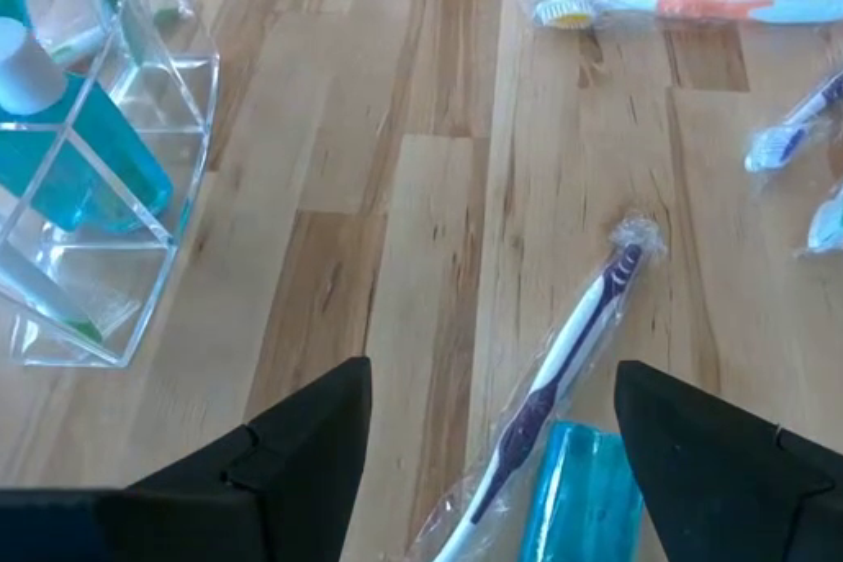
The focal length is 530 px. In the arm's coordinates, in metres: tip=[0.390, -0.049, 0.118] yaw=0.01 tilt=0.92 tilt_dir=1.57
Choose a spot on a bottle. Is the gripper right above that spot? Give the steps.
Bottle: at (0, 54)
Going straight down, the gripper lands at: (473, 494)
Offset right in the picture: about -0.147 m
Offset up in the picture: about 0.108 m
Picture right, in the arm's axes = (cos(yaw), sin(yaw)) = (cos(0.01), sin(0.01)) = (1.000, 0.010)
Picture up, in the arm's axes = (-sin(yaw), cos(yaw)) = (-0.010, 1.000)
Move = offset right * picture right + offset up * picture up = -0.147 * (1.000, 0.010) + 0.108 * (-0.010, 1.000) = (-0.148, 0.107) m
Goal = tip + move = (0.390, -0.049) + (-0.148, 0.107) = (0.242, 0.058) m
Length of the move = sqrt((-0.148)^2 + 0.107^2) = 0.183 m
Lined up (within 0.02 m)? 0.183 >= 0.02, so no
